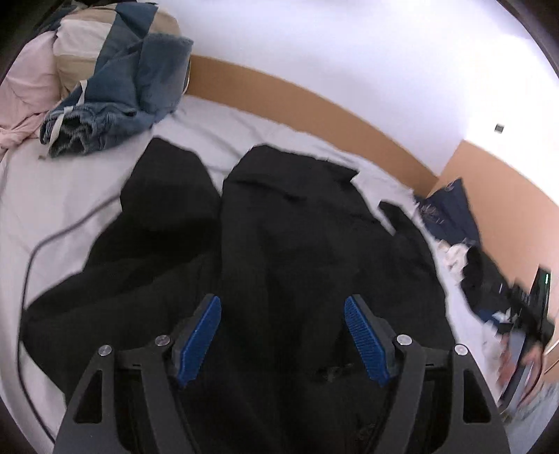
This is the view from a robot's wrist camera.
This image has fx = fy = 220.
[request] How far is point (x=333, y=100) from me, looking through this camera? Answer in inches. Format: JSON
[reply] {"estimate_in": 33.0}
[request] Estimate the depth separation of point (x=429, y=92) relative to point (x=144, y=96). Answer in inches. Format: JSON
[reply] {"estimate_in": 12.9}
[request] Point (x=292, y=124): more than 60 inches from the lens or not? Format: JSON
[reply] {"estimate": false}
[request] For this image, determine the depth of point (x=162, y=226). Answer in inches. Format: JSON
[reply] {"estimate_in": 6.8}
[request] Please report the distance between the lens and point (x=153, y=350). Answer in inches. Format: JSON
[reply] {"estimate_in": 2.4}
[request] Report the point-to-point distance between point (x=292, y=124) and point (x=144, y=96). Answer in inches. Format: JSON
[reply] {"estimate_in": 26.9}
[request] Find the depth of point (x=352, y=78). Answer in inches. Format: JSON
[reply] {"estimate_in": 29.9}
